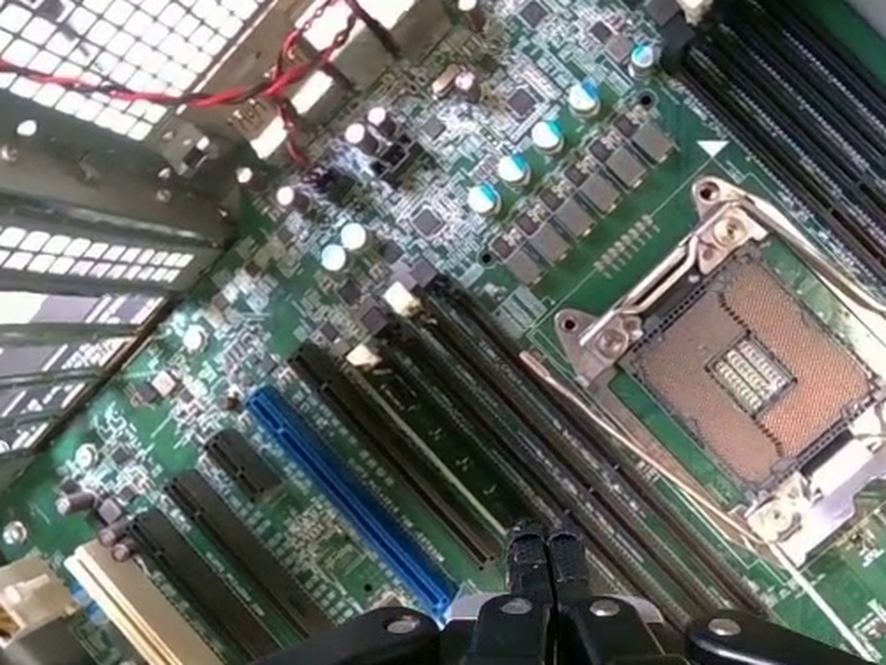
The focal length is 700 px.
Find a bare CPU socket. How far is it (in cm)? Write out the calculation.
Pixel: (756, 370)
Edge pixels: (683, 301), (821, 447)
Span in pixels = √((821 − 683)² + (447 − 301)²) = 201 px
Actual span ≈ 5.8 cm
Distance = focal length × actual span / span in pixels = 700 × 5.8 / 201 = 20.2 cm
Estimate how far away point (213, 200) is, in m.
0.220
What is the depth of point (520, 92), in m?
0.210
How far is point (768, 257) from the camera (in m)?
0.201
